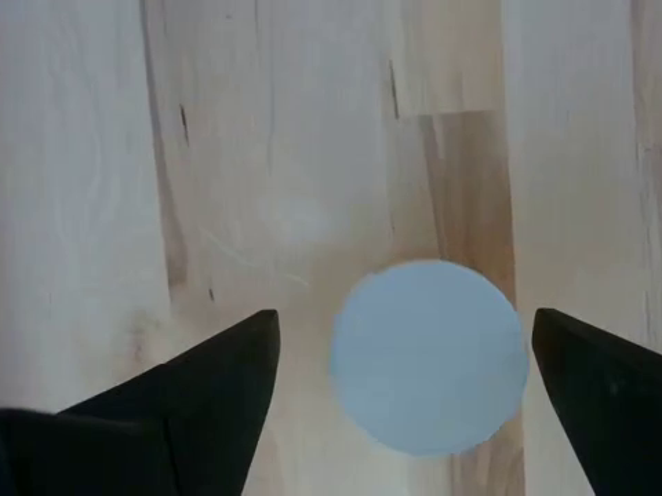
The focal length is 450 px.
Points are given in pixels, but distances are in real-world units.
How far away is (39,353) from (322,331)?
11.7cm

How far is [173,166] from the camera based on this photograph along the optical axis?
175 mm

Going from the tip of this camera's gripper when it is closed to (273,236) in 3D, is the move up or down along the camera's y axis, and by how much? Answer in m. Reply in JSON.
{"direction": "up", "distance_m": 0.024}

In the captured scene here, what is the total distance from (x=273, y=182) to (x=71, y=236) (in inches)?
3.32

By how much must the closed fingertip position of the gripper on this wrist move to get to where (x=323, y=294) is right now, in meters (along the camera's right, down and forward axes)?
(-0.022, -0.003, 0.061)

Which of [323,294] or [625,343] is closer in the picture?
[625,343]

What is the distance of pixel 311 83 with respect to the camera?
16.4cm

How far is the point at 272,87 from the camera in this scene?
0.167m

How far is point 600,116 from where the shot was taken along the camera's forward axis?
0.484 ft

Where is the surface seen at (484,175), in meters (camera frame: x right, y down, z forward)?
(0.055, -0.026, 0.156)

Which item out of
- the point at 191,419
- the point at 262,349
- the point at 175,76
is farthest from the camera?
the point at 175,76

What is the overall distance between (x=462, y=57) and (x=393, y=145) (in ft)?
0.128

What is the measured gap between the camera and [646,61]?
0.144m

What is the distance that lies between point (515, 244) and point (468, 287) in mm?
72

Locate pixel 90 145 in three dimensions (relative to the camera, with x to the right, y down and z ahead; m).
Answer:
(-0.092, -0.040, 0.180)

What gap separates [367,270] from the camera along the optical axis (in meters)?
0.165

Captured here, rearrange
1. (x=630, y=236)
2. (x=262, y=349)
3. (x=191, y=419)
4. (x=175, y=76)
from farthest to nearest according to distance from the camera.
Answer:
(x=175, y=76) > (x=630, y=236) > (x=262, y=349) > (x=191, y=419)

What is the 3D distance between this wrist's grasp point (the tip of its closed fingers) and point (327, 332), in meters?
0.066

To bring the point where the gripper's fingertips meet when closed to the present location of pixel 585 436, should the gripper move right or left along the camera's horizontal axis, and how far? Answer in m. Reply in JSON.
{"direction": "right", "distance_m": 0.030}

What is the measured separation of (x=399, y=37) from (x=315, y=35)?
3.0 centimetres

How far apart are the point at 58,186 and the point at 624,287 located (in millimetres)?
216

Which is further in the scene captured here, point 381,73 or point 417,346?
point 381,73

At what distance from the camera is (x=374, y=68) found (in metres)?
0.160

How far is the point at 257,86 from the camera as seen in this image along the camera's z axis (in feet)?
0.549

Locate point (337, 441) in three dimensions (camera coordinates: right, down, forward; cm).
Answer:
(0.3, 7.5, 17.2)

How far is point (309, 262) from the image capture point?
6.64 inches
